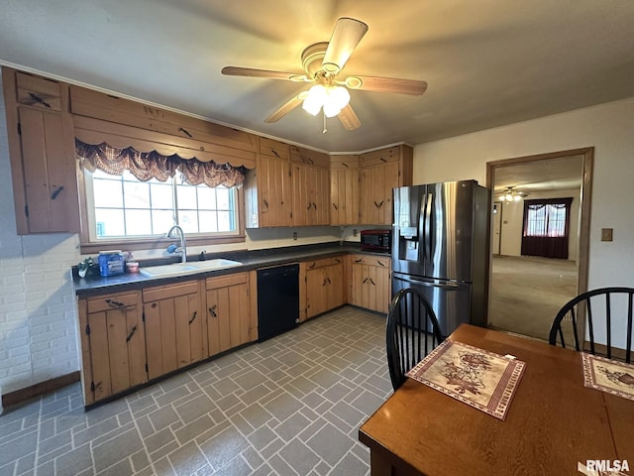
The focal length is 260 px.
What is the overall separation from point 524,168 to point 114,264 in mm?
6096

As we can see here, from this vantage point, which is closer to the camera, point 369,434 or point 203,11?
point 369,434

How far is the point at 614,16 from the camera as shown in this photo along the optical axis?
1.39 metres

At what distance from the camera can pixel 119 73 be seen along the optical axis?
190 cm

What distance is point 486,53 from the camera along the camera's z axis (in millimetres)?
1690

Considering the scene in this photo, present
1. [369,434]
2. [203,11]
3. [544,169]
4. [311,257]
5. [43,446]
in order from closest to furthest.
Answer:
[369,434] < [203,11] < [43,446] < [311,257] < [544,169]

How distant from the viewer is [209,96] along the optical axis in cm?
226

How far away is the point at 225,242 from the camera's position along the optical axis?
10.4 ft

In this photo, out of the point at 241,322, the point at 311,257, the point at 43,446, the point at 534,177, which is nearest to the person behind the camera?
the point at 43,446

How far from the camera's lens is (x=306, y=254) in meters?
3.57

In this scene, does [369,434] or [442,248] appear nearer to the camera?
[369,434]

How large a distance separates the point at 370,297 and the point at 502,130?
263 cm

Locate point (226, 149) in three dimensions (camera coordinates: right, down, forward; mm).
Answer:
(-1012, -989, 2869)

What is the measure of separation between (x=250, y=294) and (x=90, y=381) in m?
1.37

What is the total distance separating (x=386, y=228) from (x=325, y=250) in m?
1.05

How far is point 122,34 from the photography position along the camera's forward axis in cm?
150

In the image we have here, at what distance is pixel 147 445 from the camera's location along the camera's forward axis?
1.59 m

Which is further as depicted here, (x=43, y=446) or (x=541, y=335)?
(x=541, y=335)

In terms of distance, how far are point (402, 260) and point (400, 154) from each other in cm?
150

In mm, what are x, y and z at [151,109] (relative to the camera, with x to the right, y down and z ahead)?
(-1520, -1175, 2355)

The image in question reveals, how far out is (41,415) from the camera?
1.85m

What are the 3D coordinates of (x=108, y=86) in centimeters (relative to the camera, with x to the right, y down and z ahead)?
(-168, -122, 207)

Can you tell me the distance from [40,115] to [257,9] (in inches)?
70.9
